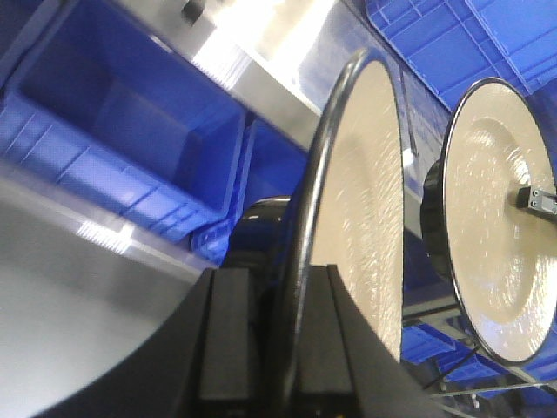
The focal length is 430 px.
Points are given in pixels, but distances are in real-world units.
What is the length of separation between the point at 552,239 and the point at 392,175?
0.275m

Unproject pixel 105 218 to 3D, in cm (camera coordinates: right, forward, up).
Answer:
(-31.5, 83.5, -5.6)

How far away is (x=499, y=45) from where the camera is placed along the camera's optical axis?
0.898 metres

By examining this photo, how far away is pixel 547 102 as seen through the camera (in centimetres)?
100.5

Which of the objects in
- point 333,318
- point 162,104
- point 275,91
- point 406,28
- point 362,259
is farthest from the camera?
point 162,104

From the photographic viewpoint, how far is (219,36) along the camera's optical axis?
494 millimetres

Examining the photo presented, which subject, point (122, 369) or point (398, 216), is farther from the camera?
point (398, 216)

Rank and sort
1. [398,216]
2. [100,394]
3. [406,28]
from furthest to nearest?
1. [406,28]
2. [398,216]
3. [100,394]

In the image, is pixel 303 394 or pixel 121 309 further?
pixel 121 309

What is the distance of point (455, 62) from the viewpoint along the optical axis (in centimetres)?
93.6

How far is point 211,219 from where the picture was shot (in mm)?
834

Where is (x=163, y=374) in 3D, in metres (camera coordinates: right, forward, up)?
(-0.018, 0.072, -0.031)

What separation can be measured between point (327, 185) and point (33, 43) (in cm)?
66.2

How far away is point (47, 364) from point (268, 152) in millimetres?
692

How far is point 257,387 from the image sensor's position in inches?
3.07

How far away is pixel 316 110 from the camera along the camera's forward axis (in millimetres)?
542

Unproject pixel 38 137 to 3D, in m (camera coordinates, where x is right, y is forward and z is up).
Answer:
(-0.373, 0.701, 0.085)

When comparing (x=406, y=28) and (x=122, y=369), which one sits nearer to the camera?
(x=122, y=369)

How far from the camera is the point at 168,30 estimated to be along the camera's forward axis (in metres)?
0.473

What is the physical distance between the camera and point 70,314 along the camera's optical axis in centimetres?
100.8

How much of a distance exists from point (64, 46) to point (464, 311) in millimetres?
898

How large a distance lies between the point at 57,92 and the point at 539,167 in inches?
30.74

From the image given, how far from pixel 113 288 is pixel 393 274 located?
955 mm
